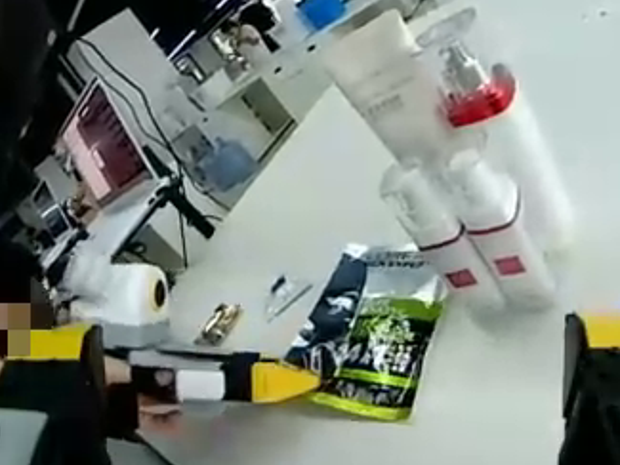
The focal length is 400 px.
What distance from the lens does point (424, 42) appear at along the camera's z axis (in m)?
0.183

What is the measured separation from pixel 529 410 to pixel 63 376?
0.678ft

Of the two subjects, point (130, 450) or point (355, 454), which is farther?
point (130, 450)

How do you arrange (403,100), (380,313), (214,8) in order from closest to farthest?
(403,100)
(380,313)
(214,8)

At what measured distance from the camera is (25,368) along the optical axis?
0.078 meters

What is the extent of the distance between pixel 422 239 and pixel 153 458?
35.9 cm

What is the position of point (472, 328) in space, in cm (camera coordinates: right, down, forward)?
(10.3, 6.7, 24.4)

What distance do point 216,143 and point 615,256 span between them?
148.27 inches

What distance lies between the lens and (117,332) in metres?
0.258

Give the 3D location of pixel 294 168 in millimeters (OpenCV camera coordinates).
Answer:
(-28, -116, 723)

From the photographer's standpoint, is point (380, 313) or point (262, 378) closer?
point (262, 378)

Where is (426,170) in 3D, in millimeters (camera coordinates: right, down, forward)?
(58, -30, 192)

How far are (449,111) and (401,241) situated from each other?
0.183m

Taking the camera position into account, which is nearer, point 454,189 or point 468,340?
point 454,189

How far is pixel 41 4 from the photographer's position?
0.421m

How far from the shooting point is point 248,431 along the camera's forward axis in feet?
1.005

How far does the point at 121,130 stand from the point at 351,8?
2.400m

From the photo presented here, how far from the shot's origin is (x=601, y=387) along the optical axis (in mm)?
63

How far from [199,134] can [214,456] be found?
383.8 cm

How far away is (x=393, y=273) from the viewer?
334 mm

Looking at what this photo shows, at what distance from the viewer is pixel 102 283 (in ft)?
0.866

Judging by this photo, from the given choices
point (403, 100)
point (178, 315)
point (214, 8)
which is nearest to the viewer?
point (403, 100)

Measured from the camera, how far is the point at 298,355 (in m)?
0.329
